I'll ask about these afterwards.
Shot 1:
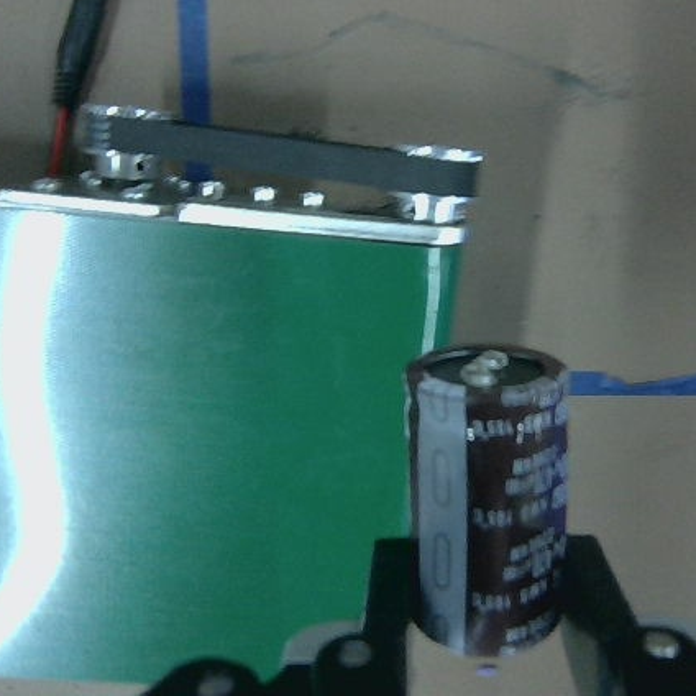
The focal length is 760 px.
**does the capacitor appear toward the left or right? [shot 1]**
right

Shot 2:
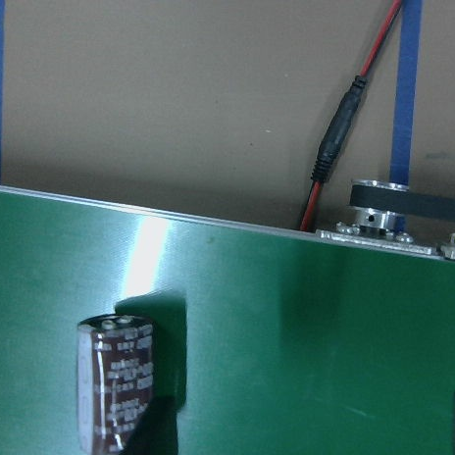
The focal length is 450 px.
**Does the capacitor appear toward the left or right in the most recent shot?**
left

